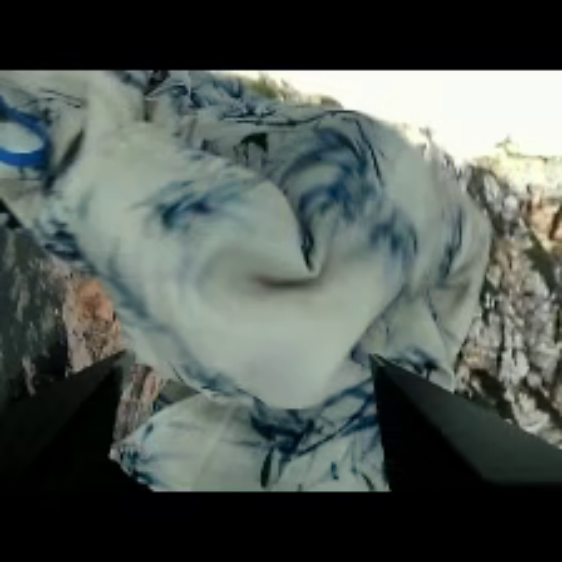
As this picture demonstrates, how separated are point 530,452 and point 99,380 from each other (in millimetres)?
97

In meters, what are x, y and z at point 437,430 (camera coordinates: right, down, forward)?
(0.036, 0.023, 0.108)

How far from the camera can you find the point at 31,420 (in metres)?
0.12

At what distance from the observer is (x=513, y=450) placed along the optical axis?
0.10 meters

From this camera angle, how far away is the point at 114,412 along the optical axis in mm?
142

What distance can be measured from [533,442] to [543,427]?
0.31m

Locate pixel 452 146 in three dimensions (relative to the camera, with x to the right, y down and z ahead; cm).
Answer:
(14.1, -11.0, 38.9)

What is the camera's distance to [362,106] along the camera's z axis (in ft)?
1.33

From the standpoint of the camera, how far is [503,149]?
37.9 cm

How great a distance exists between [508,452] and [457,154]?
0.33 meters

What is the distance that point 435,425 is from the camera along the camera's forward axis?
0.11m

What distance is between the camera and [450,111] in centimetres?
38.9

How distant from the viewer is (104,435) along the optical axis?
139mm

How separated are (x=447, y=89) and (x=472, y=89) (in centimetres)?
1.6

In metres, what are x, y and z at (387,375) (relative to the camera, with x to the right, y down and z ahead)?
(0.036, 0.016, 0.143)

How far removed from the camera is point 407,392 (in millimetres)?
127
